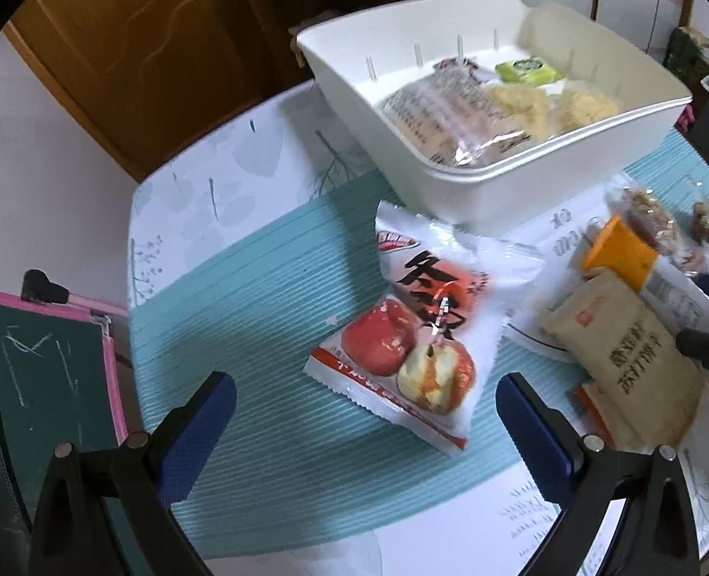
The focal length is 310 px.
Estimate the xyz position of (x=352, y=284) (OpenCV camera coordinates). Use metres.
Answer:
(-0.001, -0.002, 0.203)

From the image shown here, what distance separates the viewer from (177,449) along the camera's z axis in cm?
6.5

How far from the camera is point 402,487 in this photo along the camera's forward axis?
0.15 meters

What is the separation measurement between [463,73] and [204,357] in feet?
0.93

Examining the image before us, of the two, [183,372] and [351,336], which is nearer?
[351,336]

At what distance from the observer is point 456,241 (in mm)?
142

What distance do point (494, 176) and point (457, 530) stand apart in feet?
0.61

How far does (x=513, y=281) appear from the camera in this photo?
13.2 cm

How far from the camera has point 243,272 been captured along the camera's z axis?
0.748ft

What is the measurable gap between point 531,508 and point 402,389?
11.6 centimetres

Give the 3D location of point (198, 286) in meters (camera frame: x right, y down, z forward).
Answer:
(-0.129, -0.001, 0.234)

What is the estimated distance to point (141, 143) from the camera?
1052 millimetres

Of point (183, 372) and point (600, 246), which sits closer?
point (600, 246)

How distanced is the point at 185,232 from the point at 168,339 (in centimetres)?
10.5

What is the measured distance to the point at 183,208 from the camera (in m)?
0.28

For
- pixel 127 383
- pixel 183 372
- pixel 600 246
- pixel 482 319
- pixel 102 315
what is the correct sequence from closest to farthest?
pixel 482 319, pixel 600 246, pixel 183 372, pixel 102 315, pixel 127 383

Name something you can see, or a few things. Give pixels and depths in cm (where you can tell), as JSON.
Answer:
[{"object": "red-and-white apple snack bag", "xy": [414, 339], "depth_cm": 13.2}, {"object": "orange-and-white packet", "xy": [622, 258], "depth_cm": 14.3}, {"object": "white bin", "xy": [470, 197], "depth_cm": 12.7}, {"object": "wooden door", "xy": [137, 47]}, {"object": "pink-framed chalkboard", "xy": [37, 374]}, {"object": "brown cracker pack", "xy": [626, 354]}]

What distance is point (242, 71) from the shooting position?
1018 millimetres
